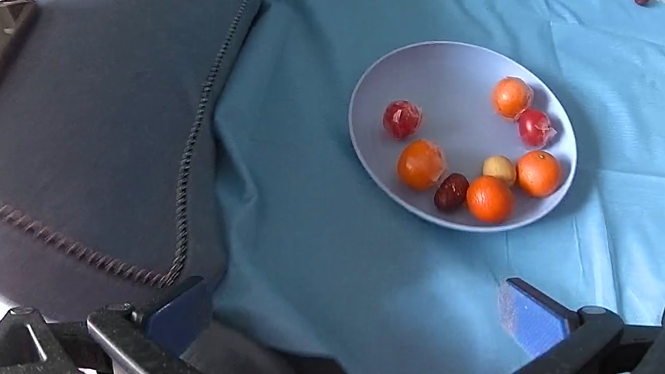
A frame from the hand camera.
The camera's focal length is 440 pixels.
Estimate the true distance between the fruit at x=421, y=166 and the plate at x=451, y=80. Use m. 0.119 m.
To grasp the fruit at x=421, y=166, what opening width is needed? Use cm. 3.5 cm.
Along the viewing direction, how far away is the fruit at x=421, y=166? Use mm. 326 mm.
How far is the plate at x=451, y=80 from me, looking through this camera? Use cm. 40.1 cm.
